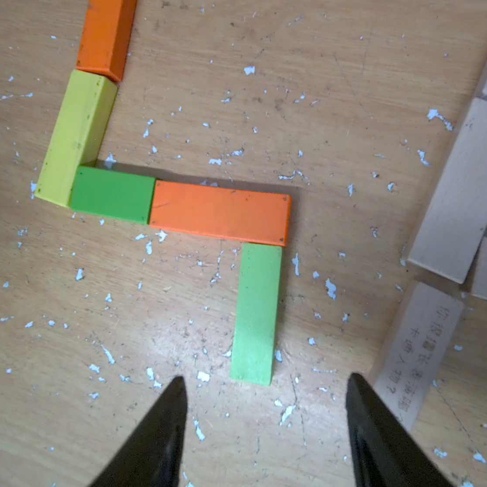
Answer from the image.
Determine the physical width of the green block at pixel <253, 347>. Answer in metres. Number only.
0.024
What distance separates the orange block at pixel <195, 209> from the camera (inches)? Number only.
7.2
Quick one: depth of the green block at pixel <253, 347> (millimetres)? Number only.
172
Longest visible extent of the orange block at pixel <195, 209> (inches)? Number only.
3.5
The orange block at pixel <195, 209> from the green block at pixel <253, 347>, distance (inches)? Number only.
3.4
